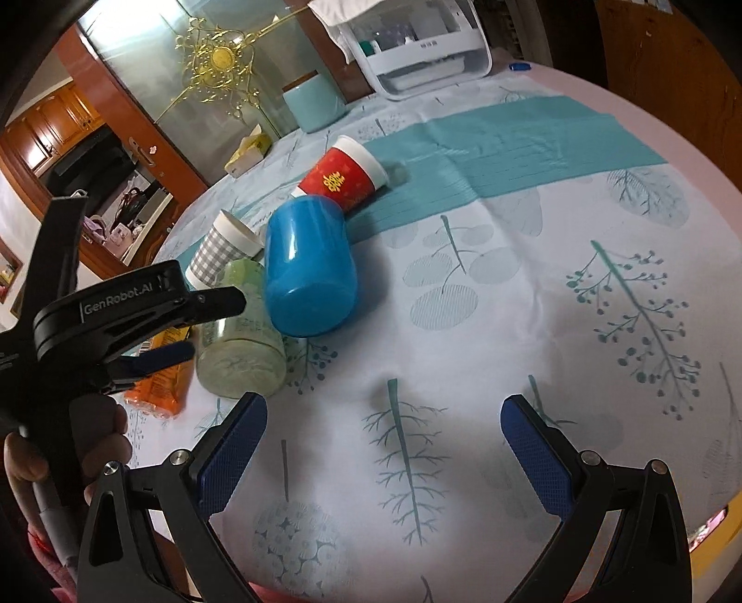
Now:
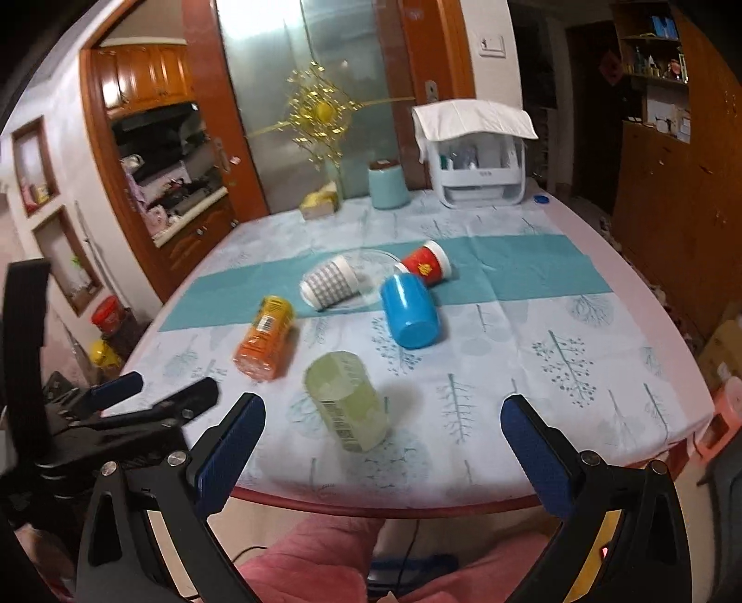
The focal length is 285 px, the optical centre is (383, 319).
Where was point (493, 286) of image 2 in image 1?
[468, 178]
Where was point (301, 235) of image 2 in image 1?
[228, 196]
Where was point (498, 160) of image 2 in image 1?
[443, 26]
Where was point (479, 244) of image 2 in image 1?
[439, 127]
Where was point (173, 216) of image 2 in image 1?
[136, 227]
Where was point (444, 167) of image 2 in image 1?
[370, 53]
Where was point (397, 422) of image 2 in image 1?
[302, 491]
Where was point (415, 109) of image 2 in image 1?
[310, 5]
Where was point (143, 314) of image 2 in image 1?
hidden
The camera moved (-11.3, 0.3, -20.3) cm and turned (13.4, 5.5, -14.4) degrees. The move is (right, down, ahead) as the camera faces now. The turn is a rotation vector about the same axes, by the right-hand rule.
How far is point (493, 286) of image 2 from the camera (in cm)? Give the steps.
Same point in image 1: (468, 178)
Lens distortion: too large to triangulate
Estimated depth ≈ 47.9 cm
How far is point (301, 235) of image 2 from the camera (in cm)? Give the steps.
Same point in image 1: (228, 196)
Lens distortion: too large to triangulate
Estimated depth ≈ 78.0 cm
